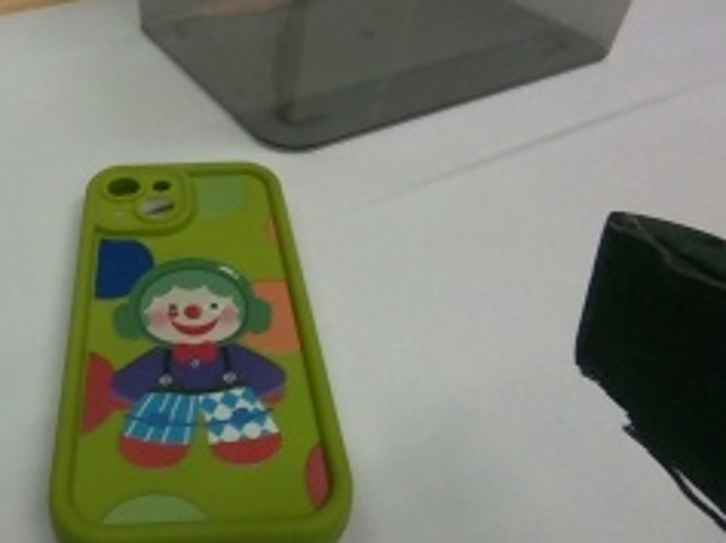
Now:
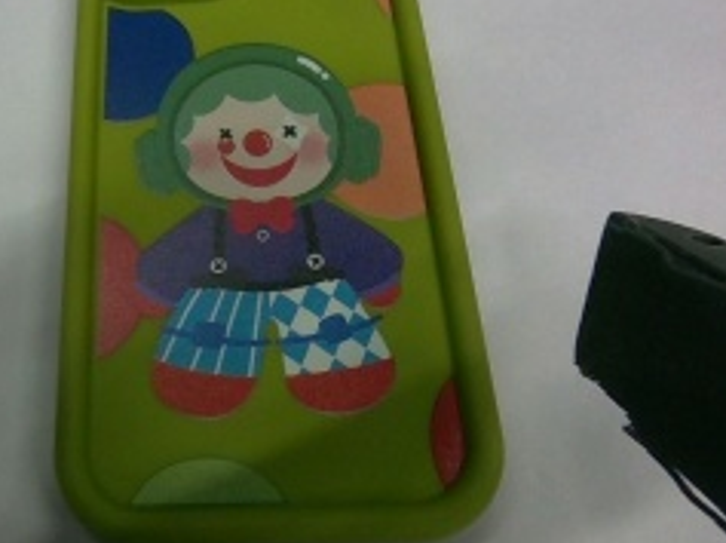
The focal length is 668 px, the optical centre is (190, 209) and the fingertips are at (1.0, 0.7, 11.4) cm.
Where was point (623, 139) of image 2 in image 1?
[428, 320]
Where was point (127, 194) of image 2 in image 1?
[106, 340]
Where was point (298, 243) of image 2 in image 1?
[218, 367]
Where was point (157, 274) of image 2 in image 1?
[125, 385]
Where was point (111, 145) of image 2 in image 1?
[98, 312]
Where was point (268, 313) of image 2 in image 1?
[198, 407]
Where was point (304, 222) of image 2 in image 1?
[222, 355]
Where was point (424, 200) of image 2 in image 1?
[299, 343]
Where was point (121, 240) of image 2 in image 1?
[101, 365]
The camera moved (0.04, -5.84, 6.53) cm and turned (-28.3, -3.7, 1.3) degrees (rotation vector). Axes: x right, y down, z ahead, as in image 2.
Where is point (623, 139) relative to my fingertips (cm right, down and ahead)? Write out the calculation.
Match in image 1: (428, 320)
Lens distortion: small
With the camera's turn undone = (428, 320) rotated by (28.3, 3.7, -1.3) degrees = (489, -28)
Parallax in y = -28 - 139 = -167 px
Pixels from centre = -28 - 209 = -237 px
Depth = (focal length * move down - pixels from centre * move ahead) / parallax = (668 * (-5.84) - (-237) * 6.53) / (-167) = (-3901.12 - (-1547.61)) / (-167) = -2353.51 / (-167) = 14.1 cm
Right of the camera = (x - centre x) * depth / focal length = (623 - 190) * 14.1 / 668 = 9.1 cm
Down from the camera = (y - centre y) * depth / focal length = (139 - 209) * 14.1 / 668 = -1.5 cm
From the fingertips = (right, down, depth) - fingertips = (9.1, -1.5, 14.1) - (1.0, 0.7, 11.4) = (8.1, -2.2, 2.7) cm
Is that point where the fingertips would close? no
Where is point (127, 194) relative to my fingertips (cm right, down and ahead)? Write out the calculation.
Match in image 1: (106, 340)
Lens distortion: small
With the camera's turn undone = (106, 340) rotated by (28.3, 3.7, -1.3) degrees = (148, 4)
Parallax in y = 4 - 194 = -190 px
Pixels from centre = 4 - 209 = -205 px
Depth = (focal length * move down - pixels from centre * move ahead) / parallax = (668 * (-5.84) - (-205) * 6.53) / (-190) = (-3901.12 - (-1338.65)) / (-190) = -2562.47 / (-190) = 13.5 cm
Right of the camera = (x - centre x) * depth / focal length = (127 - 190) * 13.5 / 668 = -1.3 cm
Down from the camera = (y - centre y) * depth / focal length = (194 - 209) * 13.5 / 668 = -0.3 cm
From the fingertips = (right, down, depth) - fingertips = (-1.3, -0.3, 13.5) - (1.0, 0.7, 11.4) = (-2.3, -1.0, 2.1) cm
Is that point where the fingertips would close? no
